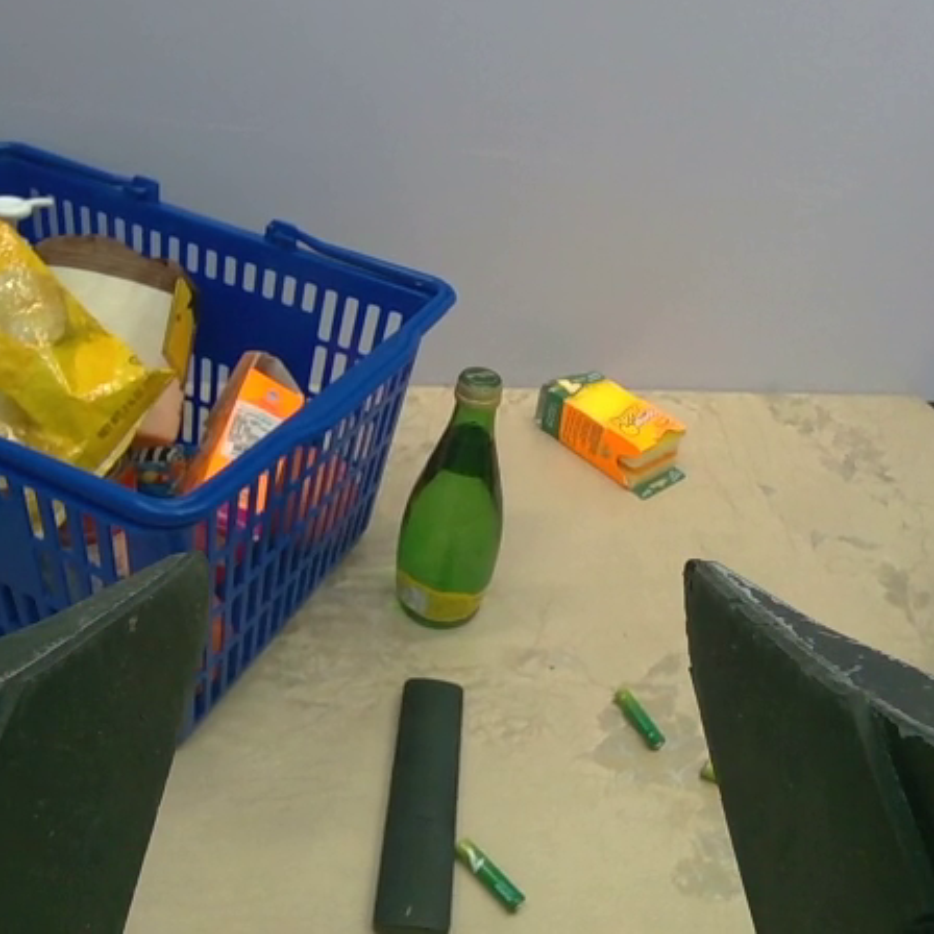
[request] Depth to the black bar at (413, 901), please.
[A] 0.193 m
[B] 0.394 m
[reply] B
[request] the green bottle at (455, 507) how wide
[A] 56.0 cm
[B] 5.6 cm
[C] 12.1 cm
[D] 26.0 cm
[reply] B
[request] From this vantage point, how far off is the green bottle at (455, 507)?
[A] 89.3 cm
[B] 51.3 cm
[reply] B
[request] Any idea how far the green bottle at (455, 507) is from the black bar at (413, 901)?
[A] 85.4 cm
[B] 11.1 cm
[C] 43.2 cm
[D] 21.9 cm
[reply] D
